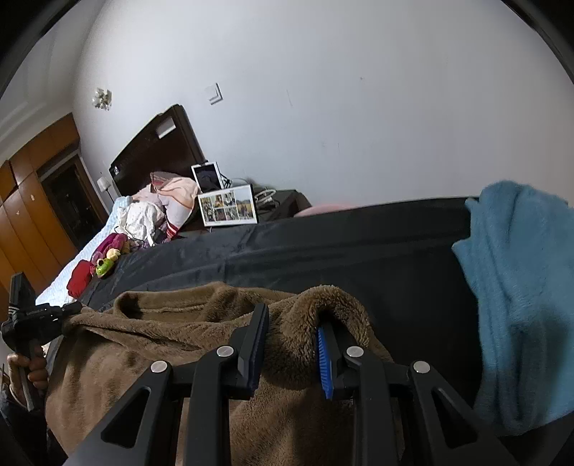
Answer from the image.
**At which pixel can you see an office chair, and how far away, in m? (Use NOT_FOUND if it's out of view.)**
NOT_FOUND

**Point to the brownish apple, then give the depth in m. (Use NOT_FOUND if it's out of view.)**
NOT_FOUND

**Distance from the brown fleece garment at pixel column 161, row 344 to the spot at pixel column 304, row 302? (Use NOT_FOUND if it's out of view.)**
about 0.191 m

